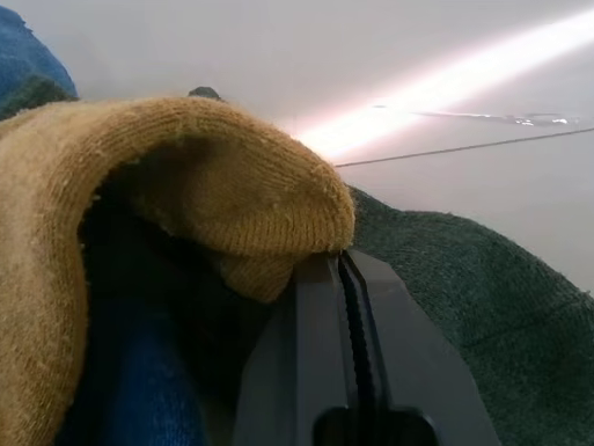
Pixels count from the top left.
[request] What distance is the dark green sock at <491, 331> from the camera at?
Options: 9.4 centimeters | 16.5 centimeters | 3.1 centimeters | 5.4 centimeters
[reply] 9.4 centimeters
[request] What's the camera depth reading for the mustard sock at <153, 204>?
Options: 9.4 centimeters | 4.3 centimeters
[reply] 9.4 centimeters
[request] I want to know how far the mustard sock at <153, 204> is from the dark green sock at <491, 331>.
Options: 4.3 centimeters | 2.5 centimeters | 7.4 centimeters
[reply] 7.4 centimeters
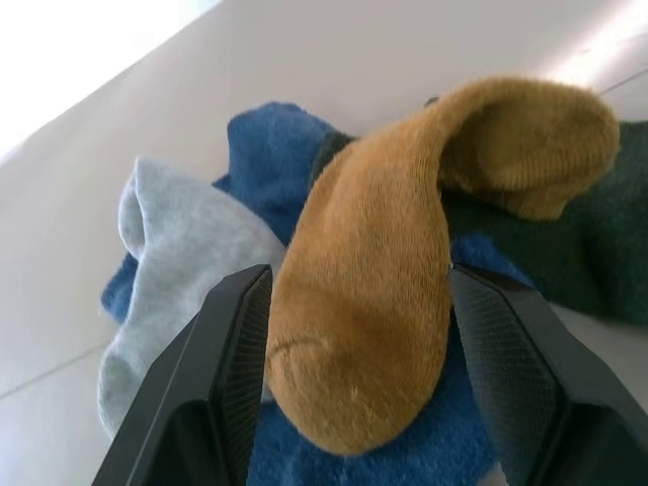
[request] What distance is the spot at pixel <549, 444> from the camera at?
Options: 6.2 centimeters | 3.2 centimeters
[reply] 6.2 centimeters
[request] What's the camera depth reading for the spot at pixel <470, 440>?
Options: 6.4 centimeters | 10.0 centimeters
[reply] 10.0 centimeters
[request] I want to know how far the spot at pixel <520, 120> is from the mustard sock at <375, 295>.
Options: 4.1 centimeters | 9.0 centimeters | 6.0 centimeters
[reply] 6.0 centimeters
